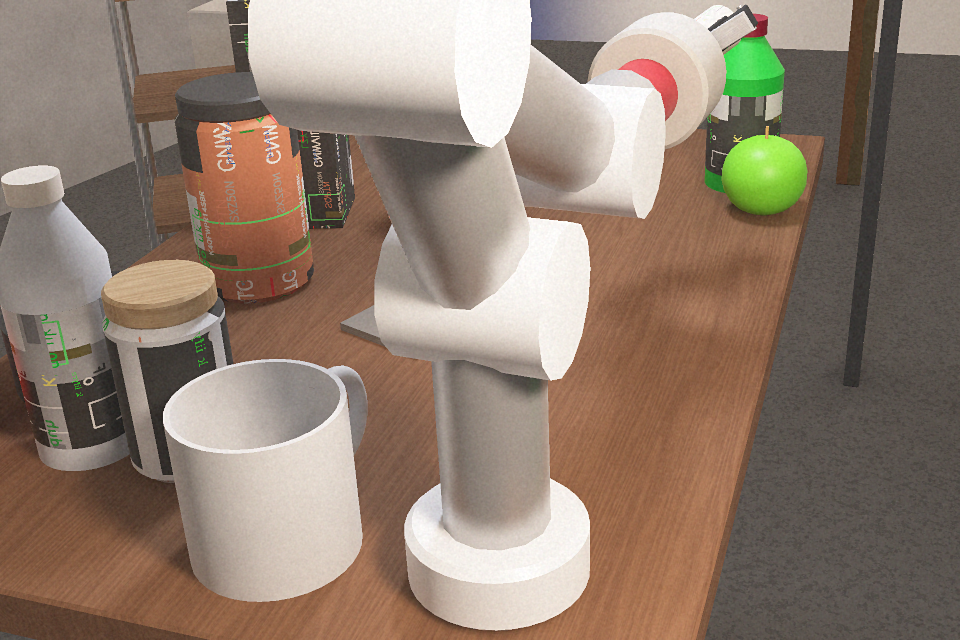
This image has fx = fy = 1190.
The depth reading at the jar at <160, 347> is 62cm.
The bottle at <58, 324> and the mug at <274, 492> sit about 18cm from each other.
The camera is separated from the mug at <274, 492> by 55cm.
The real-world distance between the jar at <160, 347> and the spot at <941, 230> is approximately 300cm.
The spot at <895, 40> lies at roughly 219cm from the camera.
